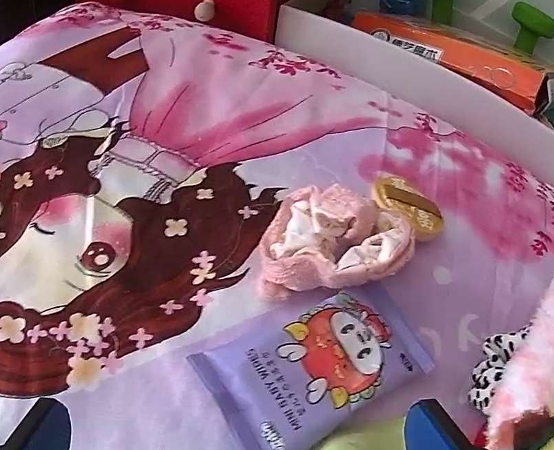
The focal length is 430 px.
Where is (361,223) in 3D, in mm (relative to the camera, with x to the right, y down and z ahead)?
(41, -1, 203)

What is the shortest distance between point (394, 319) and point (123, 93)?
0.831 ft

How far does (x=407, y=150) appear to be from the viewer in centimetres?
32.6

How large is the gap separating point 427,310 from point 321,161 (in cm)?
12.6

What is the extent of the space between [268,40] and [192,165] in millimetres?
234

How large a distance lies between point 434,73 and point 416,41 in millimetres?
65

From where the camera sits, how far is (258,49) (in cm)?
39.9

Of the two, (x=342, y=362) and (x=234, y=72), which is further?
(x=234, y=72)

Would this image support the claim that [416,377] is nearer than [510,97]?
Yes

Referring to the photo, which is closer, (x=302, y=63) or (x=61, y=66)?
(x=61, y=66)

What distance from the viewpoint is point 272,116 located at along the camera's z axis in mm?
320

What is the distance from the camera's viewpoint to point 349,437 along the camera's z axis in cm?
16.4

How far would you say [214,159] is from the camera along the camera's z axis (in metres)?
0.28

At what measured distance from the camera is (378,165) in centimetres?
30.6

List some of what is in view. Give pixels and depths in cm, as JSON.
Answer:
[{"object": "cartoon bedspread", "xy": [168, 101], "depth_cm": 31.1}]

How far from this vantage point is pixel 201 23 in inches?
17.02

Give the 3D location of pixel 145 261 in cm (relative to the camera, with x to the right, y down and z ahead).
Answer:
(-6.9, 1.9, 21.6)

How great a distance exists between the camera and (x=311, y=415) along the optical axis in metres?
0.16
